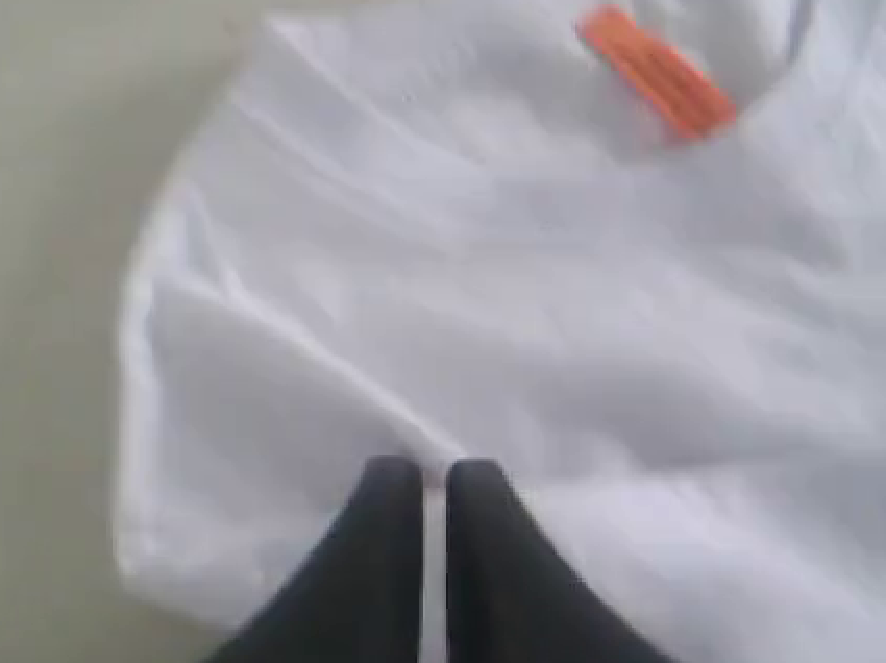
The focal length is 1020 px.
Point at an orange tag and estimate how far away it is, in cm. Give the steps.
Pixel: (686, 99)
Edge pixels: (638, 90), (675, 53)
Span in the image = √((675 - 638)² + (90 - 53)²) = 52 px
Physical span ≈ 1.3 cm
Depth = focal length · physical span / span in the image = 1020 · 1.3 / 52 = 25.5 cm
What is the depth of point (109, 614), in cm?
19.7
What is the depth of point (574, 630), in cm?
7.8
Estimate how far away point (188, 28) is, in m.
0.231
